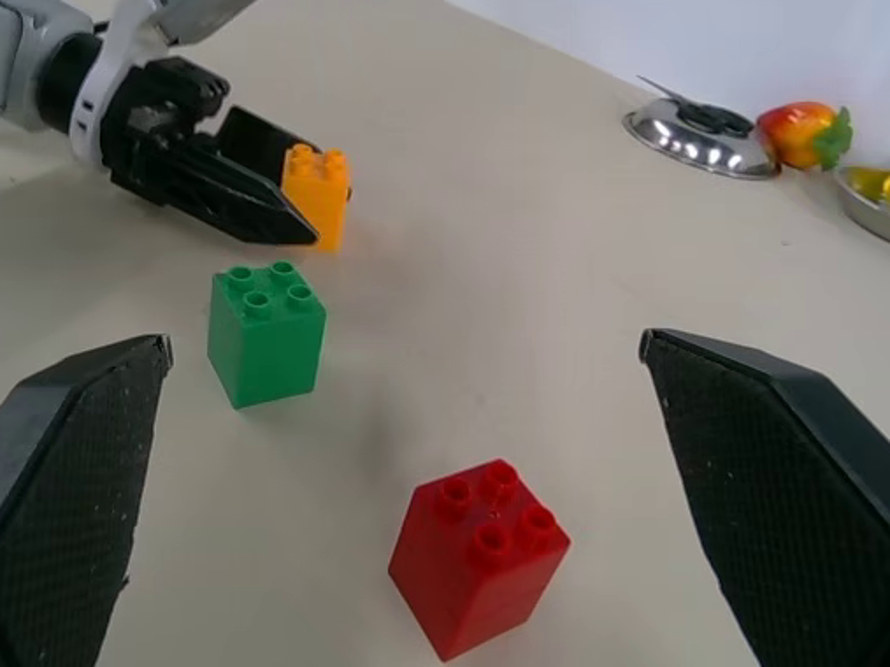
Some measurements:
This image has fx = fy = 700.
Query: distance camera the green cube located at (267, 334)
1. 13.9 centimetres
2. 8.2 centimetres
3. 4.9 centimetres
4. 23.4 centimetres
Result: 4.
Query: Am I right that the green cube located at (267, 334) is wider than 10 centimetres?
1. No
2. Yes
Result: 1.
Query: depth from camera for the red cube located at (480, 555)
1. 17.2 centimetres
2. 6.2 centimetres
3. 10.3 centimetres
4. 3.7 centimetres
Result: 1.
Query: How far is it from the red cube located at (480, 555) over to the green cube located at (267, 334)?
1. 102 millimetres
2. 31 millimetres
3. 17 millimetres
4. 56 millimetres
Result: 1.
